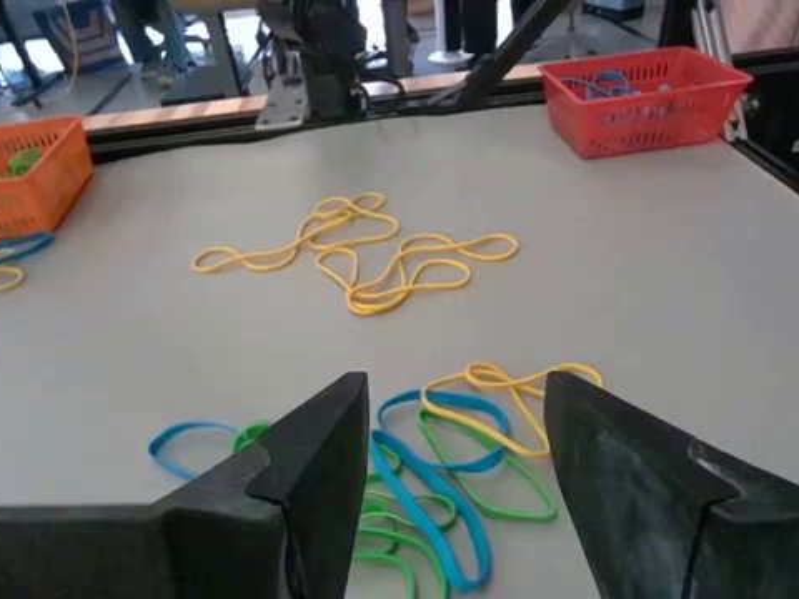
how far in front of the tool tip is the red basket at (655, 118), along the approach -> around 38.8 centimeters
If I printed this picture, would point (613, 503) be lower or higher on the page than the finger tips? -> lower
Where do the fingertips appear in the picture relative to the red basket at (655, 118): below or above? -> below
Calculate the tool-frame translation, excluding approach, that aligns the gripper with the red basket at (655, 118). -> 20.0 centimeters right; 4.9 centimeters up
